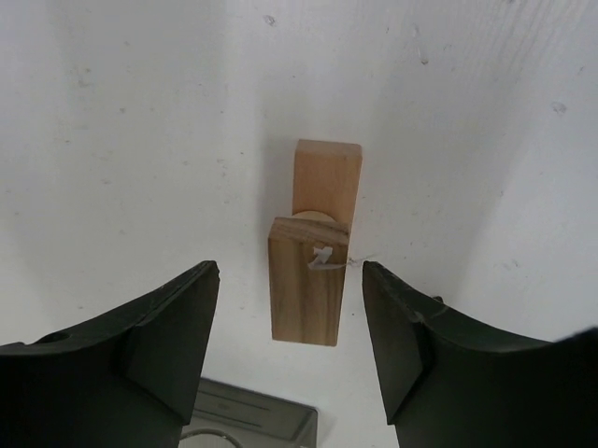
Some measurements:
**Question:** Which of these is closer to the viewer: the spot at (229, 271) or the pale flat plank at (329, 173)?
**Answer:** The pale flat plank at (329, 173).

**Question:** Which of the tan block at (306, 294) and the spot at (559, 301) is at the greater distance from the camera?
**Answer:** The spot at (559, 301).

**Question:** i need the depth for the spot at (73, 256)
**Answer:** 232mm.

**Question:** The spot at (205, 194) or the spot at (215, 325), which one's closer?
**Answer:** The spot at (205, 194).

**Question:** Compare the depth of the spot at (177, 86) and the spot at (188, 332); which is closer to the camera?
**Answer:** The spot at (188, 332).

